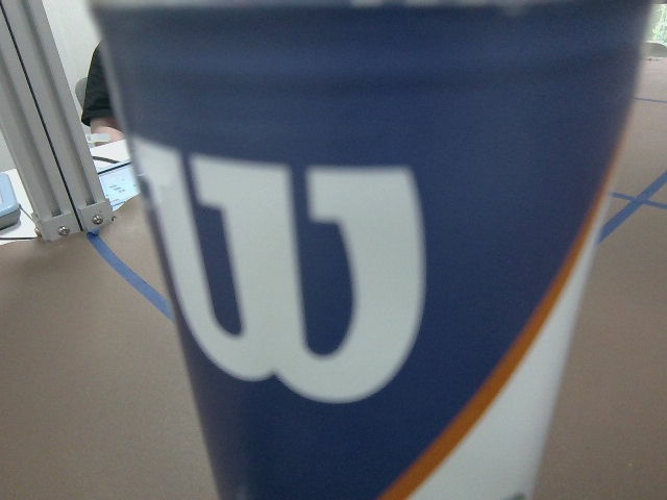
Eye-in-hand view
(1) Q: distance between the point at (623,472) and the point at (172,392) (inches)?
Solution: It's about 9.5 in.
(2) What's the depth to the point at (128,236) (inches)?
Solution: Maybe 18.5 in.
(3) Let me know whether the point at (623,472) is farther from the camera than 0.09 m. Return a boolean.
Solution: True
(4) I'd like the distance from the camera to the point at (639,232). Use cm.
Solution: 41.2 cm, roughly.
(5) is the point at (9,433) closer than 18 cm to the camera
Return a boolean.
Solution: False
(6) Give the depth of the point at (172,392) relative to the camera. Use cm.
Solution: Estimated at 29.0 cm.
